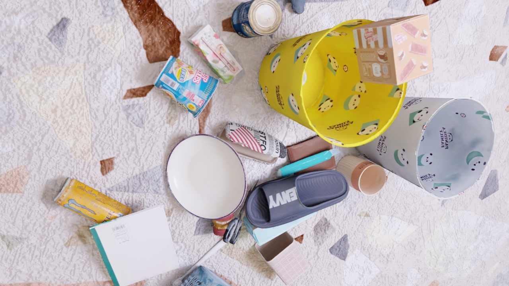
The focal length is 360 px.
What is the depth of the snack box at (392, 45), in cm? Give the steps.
Opposite edges: (355, 50), (431, 50)
Real size parallel to the image plane ~ 12.6 cm
Size in the image = 431 - 355 = 76 px
Depth = focal length * real size / size in the image = 360 * 12.6 / 76 = 59.7 cm
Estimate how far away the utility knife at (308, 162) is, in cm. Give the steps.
Opposite edges: (277, 174), (339, 150)
Real size parallel to the image plane ~ 16.6 cm
Size in the image = sqrt((339 - 277)**2 + (174 - 150)**2) = 66 px
Depth = focal length * real size / size in the image = 360 * 16.6 / 66 = 90.5 cm
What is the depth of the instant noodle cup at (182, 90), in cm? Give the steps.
Opposite edges: (161, 70), (209, 100)
Real size parallel to the image plane ~ 11.7 cm
Size in the image = sqrt((209 - 161)**2 + (100 - 70)**2) = 57 px
Depth = focal length * real size / size in the image = 360 * 11.7 / 57 = 73.9 cm
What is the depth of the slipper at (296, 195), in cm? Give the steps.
Opposite edges: (245, 213), (346, 179)
Real size parallel to the image plane ~ 25.0 cm
Size in the image = sqrt((346 - 245)**2 + (213 - 179)**2) = 107 px
Depth = focal length * real size / size in the image = 360 * 25.0 / 107 = 84.1 cm
